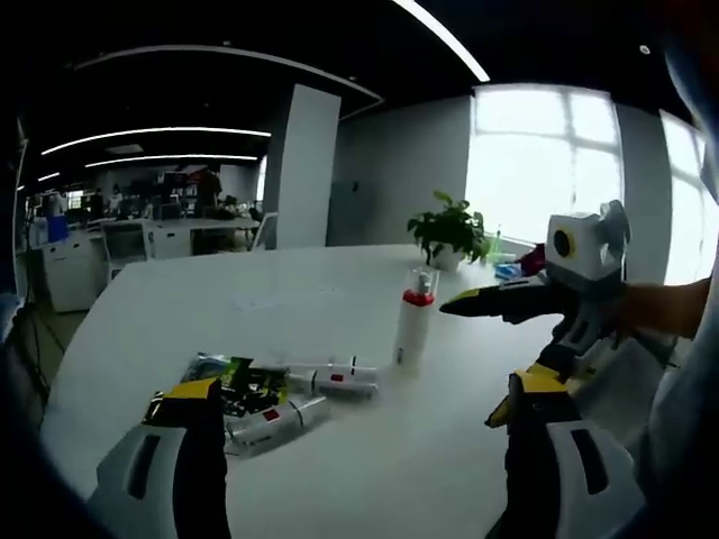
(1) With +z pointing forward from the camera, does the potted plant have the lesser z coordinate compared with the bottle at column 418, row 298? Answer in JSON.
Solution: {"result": "no"}
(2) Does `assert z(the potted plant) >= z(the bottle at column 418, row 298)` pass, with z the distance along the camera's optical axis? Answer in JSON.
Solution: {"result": "yes"}
